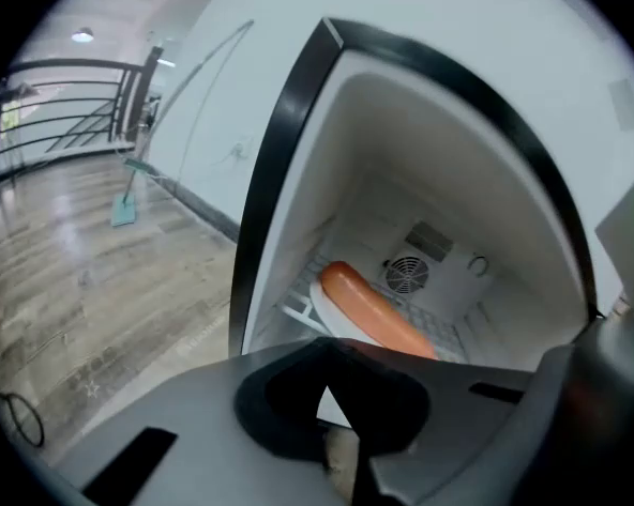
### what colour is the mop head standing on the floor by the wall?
It's a light teal green.

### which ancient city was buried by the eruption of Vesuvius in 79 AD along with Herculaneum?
Pompeii

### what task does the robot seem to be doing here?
moving food into or out of a small fridge

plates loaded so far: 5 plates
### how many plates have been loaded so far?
5 plates

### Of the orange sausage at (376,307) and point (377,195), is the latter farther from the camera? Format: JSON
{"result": true}

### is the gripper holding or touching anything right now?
It seems to be holding the edge of the white plate with the sausage on it.

